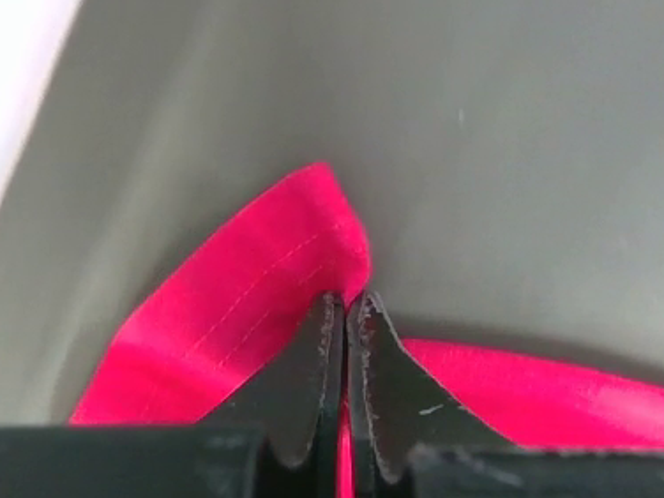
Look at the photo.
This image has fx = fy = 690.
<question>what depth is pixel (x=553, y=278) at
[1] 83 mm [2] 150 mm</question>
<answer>2</answer>
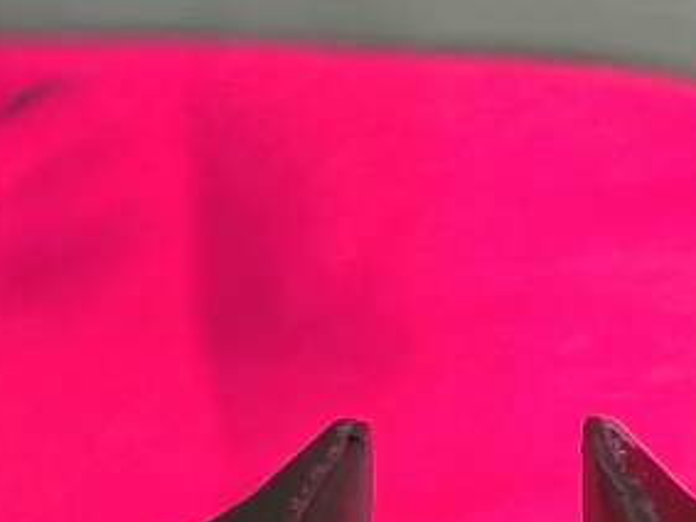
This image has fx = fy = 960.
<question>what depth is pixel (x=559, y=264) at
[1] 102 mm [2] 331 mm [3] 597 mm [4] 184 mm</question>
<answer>4</answer>
